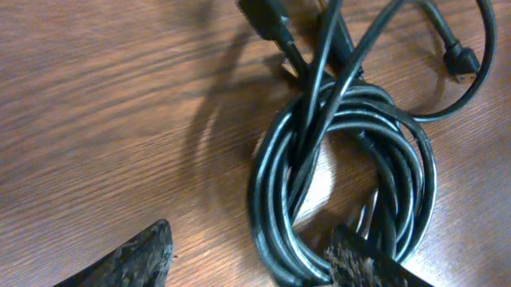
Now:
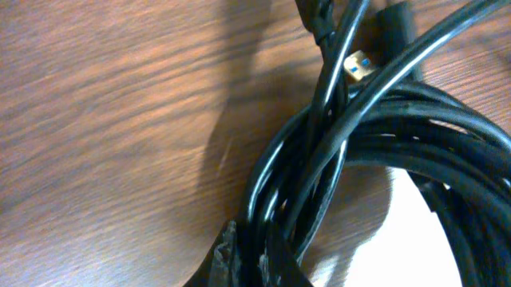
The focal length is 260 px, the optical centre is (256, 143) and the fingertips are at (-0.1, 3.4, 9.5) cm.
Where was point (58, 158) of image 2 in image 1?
[31, 148]
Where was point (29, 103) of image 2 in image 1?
[3, 101]
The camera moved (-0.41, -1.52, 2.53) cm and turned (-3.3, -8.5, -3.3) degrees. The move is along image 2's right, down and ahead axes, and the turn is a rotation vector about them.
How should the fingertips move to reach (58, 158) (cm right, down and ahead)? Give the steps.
In image 1: (31, 148)
Lens distortion: small
Corrected for the turn = (31, 148) rotated by (3.3, 8.5, 3.3) degrees = (91, 123)
Disparity in y = 123 − 158 = -35 px
Pixels from centre = 123 − 143 = -20 px
Depth = (focal length × move down − pixels from centre × move ahead) ÷ disparity = (260 × (-1.52) − (-20) × 2.53) ÷ (-35) = (-395.2 − (-50.6)) ÷ (-35) = -344.6 ÷ (-35) = 9.8 cm
Right of the camera = (x − centre x) × depth ÷ focal length = (58 − 256) × 9.8 ÷ 260 = -7.5 cm
Down from the camera = (y − centre y) × depth ÷ focal length = (158 − 143) × 9.8 ÷ 260 = 0.6 cm
From the fingertips = (right, down, depth) − fingertips = (-7.5, 0.6, 9.8) − (-0.1, 3.4, 9.5) = (-7.4, -2.8, 0.3) cm
Is that point where the fingertips would close? no
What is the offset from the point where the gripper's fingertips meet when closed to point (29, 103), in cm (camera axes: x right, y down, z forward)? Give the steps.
In image 1: (3, 101)
Lens distortion: small
Corrected for the turn = (3, 101) rotated by (3.3, 8.5, 3.3) degrees = (70, 79)
Disparity in x = 70 − 29 = 41 px
Pixels from centre = 70 − 256 = -186 px
Depth = (focal length × move right − pixels from centre × move ahead) ÷ disparity = (260 × (-0.41) − (-186) × 2.53) ÷ 41 = (-106.6 − (-470.58)) ÷ 41 = 363.98 ÷ 41 = 8.9 cm
Right of the camera ≈ -7.9 cm
Down from the camera ≈ -1.4 cm
From the fingertips = (right, down, depth) − fingertips = (-7.9, -1.4, 8.9) − (-0.1, 3.4, 9.5) = (-7.8, -4.8, -0.6) cm
Is that point where the fingertips would close? no
